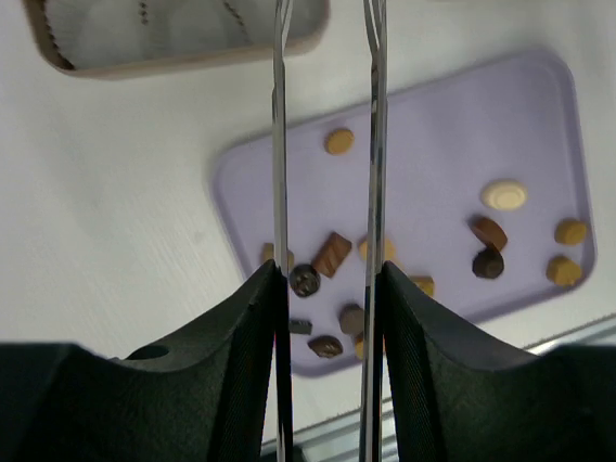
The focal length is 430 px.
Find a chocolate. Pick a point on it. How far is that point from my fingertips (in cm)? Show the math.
Where the fingertips would meet: pixel (328, 271), depth ≈ 14.9 cm
Chocolate: pixel (487, 265), depth ≈ 37.4 cm
Forward = object depth - fingertip depth = 37.4 - 14.9 = 22.5 cm
Right of the fingertips ≈ 13.4 cm
Down from the fingertips ≈ 2.2 cm
Straight-line distance = sqrt(forward^2 + right^2 + down^2) = sqrt(22.5^2 + 13.4^2 + 2.2^2) = 26.3 cm
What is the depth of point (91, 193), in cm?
33.9
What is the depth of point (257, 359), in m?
0.092
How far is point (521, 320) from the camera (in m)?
0.413
